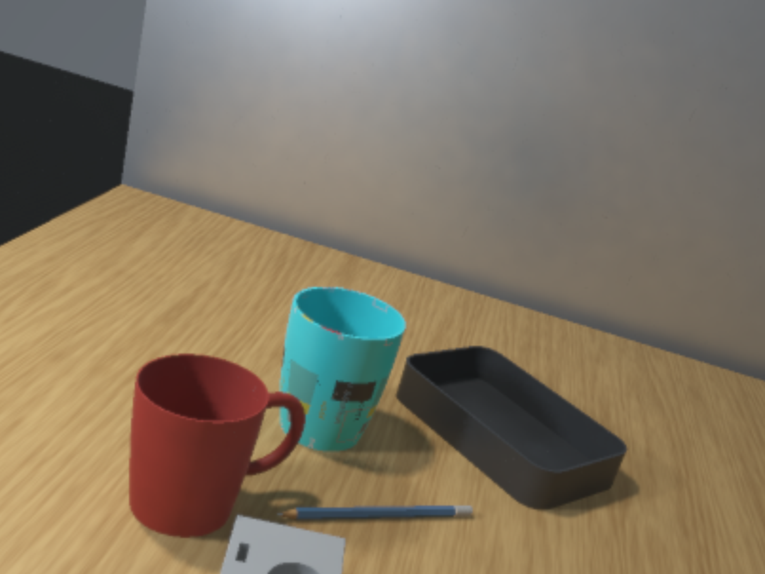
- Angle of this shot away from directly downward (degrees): 69
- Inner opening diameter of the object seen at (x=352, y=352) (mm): 80
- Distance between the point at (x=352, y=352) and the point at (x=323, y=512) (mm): 111
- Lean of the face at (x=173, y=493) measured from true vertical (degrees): 6
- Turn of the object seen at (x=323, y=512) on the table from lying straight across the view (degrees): 19
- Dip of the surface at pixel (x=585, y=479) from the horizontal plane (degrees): 90
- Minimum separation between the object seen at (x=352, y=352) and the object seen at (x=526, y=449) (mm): 55
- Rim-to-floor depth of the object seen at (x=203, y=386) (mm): 84
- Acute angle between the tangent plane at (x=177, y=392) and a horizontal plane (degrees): 86
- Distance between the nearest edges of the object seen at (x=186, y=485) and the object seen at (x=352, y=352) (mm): 45
